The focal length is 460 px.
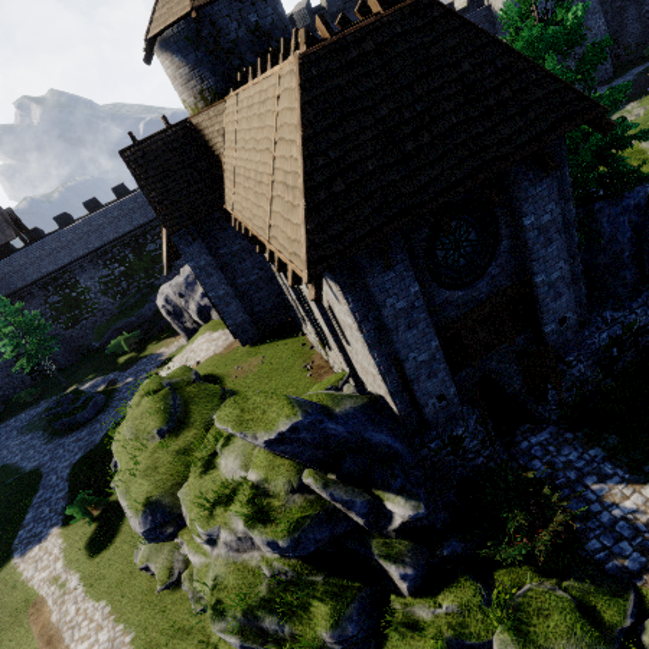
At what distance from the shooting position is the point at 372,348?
1029 cm

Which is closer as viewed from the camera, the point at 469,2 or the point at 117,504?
the point at 117,504

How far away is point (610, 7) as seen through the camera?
51818 millimetres

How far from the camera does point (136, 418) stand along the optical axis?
1786 centimetres

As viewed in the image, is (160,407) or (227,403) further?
(160,407)

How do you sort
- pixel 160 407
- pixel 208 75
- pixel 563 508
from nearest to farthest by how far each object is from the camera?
1. pixel 563 508
2. pixel 160 407
3. pixel 208 75

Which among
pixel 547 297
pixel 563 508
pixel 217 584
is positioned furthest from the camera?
pixel 217 584

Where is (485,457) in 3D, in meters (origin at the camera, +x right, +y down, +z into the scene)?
(4.34, 3.60, 11.78)

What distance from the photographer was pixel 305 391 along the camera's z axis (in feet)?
54.7

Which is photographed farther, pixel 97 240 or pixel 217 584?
pixel 97 240

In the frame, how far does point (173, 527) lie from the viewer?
14.3 m

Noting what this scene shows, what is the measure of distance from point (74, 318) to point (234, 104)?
3724 centimetres

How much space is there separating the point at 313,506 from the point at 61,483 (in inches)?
883

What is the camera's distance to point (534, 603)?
879 cm

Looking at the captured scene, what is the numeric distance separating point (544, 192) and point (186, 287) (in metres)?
22.4

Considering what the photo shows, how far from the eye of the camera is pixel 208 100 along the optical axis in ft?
64.3

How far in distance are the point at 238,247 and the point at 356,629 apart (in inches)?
611

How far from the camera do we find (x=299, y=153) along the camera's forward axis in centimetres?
916

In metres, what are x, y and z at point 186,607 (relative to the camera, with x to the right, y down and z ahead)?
(-4.83, 10.07, 15.84)

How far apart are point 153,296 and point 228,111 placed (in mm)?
29255

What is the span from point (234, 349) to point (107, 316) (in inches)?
1201

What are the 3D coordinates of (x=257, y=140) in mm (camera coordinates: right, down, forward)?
(-1733, -4869, 13178)

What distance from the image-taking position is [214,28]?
59.9 ft
